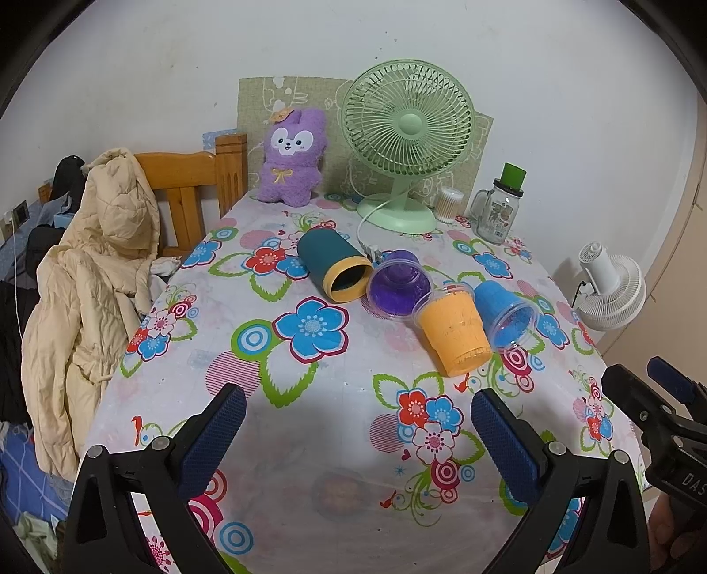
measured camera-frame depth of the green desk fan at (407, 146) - 37 cm
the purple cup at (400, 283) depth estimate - 37 cm
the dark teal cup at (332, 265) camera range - 31 cm
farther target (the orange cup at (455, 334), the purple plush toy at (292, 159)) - The purple plush toy
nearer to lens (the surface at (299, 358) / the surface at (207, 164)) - The surface at (299, 358)
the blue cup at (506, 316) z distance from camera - 27 cm
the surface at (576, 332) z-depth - 37 cm
